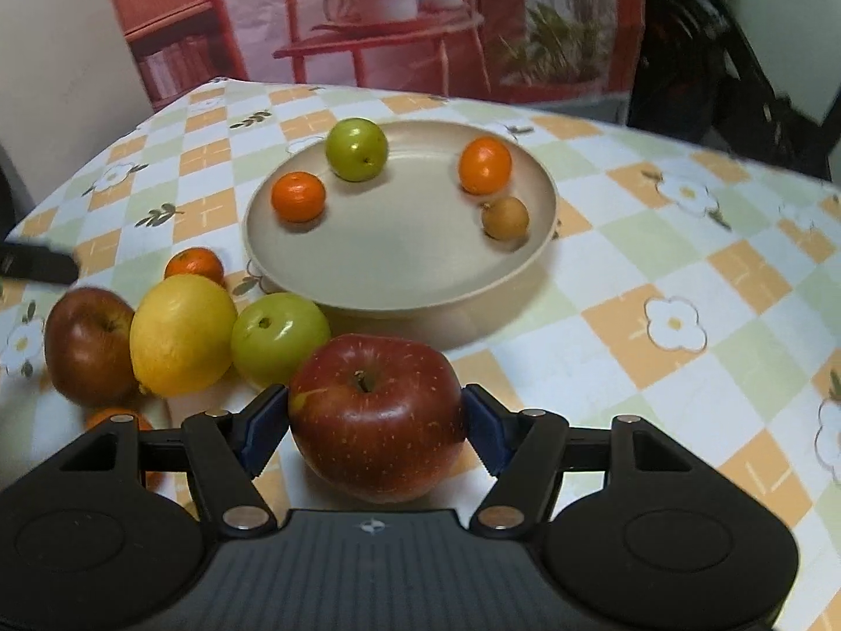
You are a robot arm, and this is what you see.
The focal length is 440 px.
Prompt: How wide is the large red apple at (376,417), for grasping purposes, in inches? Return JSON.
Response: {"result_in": 2.0}

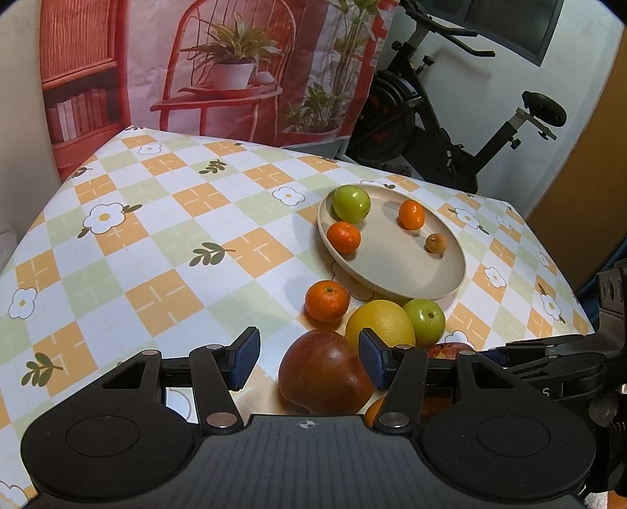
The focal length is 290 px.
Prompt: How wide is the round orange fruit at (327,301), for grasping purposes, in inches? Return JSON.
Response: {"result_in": 1.5}

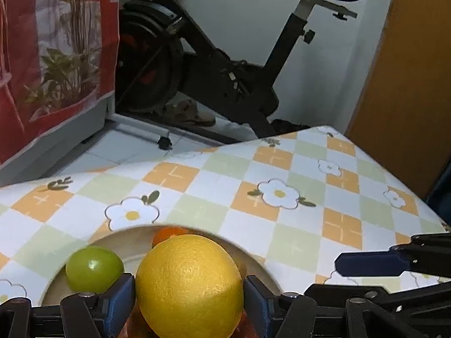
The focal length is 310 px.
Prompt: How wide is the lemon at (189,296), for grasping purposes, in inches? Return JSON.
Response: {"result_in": 2.2}

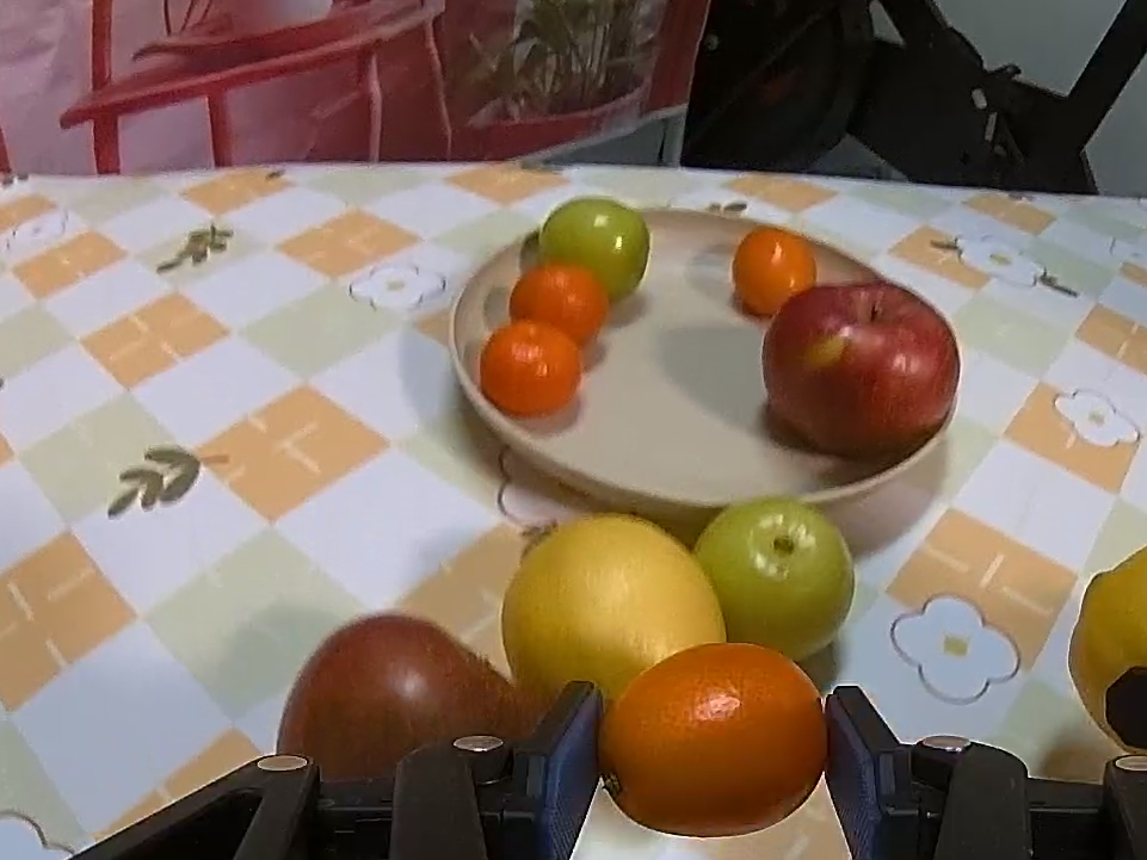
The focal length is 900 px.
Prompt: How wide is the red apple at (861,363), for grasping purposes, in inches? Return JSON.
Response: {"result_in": 2.7}

